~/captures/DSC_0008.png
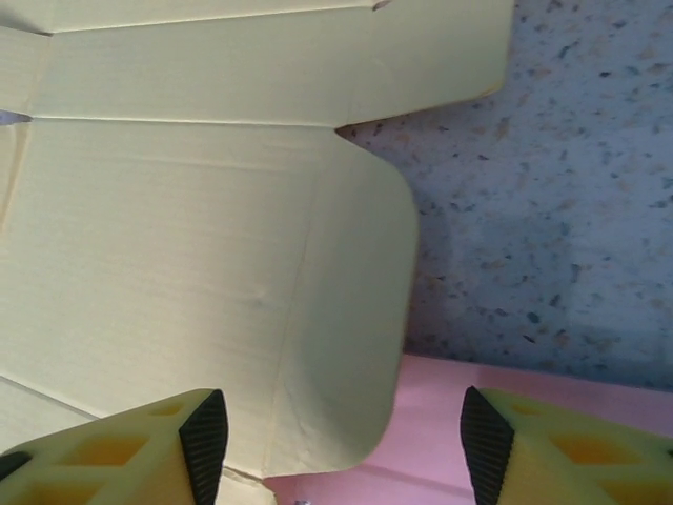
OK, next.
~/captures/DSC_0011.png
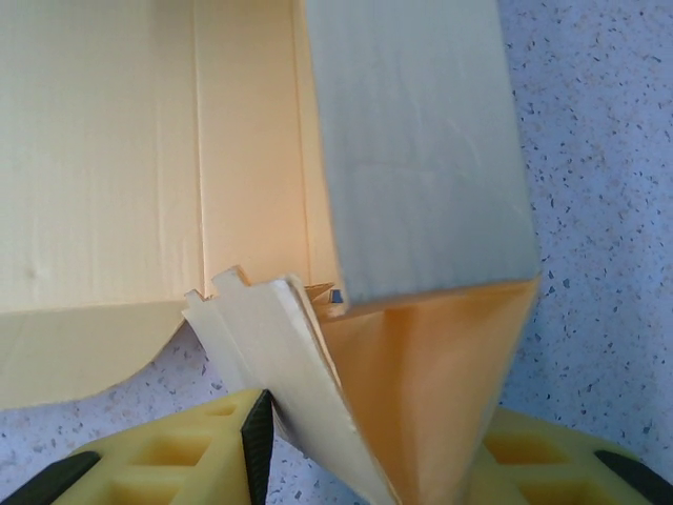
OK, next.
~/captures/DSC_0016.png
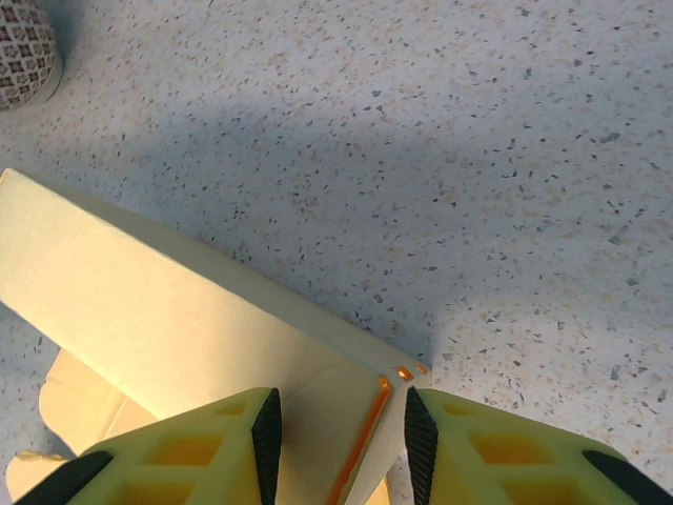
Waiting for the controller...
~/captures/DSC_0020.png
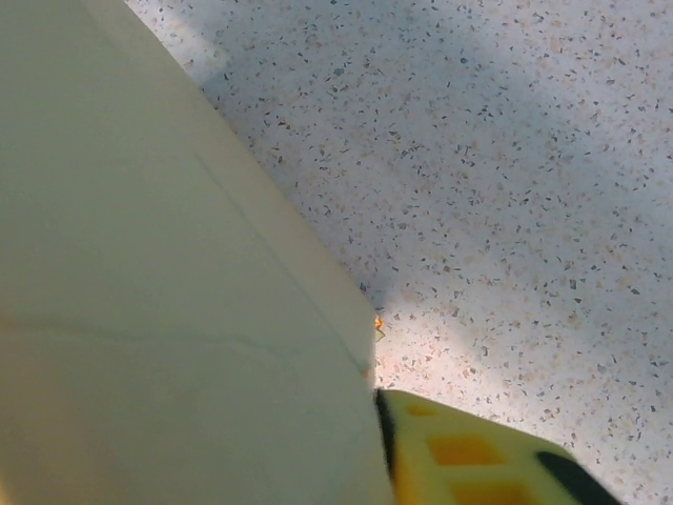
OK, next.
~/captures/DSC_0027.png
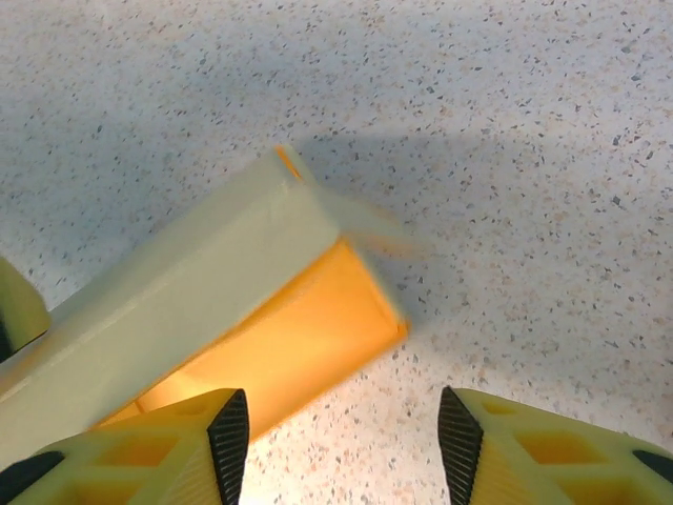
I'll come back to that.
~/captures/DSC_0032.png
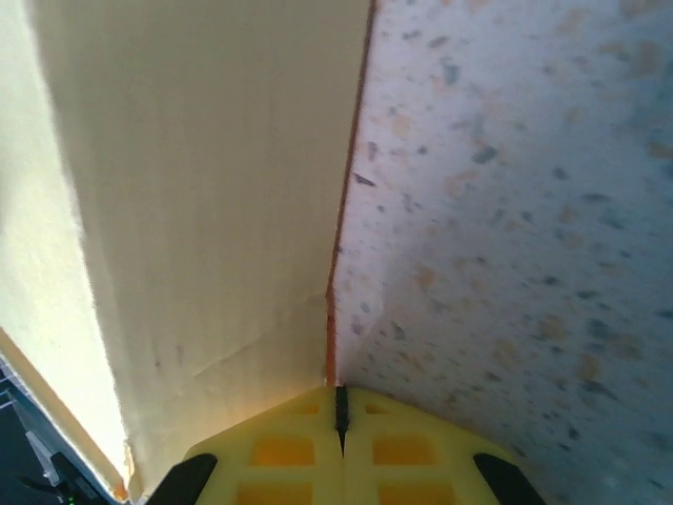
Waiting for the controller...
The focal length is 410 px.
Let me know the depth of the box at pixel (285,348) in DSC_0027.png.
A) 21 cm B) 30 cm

A

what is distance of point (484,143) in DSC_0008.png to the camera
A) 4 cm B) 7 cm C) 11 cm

C

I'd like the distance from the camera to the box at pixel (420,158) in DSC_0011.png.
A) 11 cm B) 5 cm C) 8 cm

B

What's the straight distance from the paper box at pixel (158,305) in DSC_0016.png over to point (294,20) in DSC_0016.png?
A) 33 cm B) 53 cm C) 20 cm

C

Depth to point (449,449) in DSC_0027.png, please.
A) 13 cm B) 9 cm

B

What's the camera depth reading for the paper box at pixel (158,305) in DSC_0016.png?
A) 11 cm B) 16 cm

A

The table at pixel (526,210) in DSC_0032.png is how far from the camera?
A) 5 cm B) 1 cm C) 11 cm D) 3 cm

A

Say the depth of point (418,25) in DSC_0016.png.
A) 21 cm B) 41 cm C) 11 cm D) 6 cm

A

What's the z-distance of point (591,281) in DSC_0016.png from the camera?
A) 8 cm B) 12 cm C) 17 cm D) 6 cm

C

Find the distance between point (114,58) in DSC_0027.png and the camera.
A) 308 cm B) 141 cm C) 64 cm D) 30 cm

D

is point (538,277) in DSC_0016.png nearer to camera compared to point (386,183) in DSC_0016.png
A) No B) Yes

B

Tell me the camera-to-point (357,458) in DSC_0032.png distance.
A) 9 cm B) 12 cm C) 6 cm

C

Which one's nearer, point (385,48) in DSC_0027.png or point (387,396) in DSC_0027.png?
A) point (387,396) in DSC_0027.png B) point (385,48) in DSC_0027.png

A

